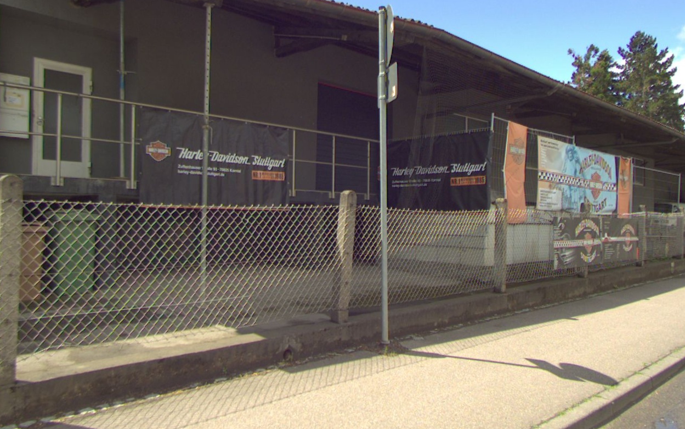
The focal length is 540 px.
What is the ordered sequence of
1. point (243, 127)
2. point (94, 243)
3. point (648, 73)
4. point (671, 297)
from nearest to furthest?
point (94, 243), point (243, 127), point (671, 297), point (648, 73)

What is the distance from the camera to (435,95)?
1551 cm

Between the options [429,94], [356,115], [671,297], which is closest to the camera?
[671,297]

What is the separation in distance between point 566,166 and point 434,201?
329cm

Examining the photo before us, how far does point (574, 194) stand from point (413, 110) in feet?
15.6

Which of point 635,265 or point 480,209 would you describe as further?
point 635,265

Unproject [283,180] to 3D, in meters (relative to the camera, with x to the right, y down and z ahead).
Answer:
(-1.28, -0.69, 11.56)

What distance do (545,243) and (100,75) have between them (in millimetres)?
8908

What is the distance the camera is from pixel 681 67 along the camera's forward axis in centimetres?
6497

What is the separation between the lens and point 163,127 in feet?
25.6

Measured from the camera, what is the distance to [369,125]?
1388cm

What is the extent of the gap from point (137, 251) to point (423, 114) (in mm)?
8790

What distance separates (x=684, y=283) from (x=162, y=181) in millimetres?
10352

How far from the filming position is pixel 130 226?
917 cm

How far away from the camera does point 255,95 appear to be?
1105 centimetres

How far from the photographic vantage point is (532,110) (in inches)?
705

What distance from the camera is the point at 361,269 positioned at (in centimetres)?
1025

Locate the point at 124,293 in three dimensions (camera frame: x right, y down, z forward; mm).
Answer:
(-2892, 1002, 7022)

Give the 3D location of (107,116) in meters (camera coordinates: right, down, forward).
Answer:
(-4.14, -1.66, 9.30)

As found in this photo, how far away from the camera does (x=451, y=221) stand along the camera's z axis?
10050 mm

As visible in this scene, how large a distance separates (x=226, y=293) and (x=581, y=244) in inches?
236

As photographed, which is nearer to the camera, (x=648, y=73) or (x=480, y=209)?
(x=480, y=209)

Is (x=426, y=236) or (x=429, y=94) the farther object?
(x=429, y=94)
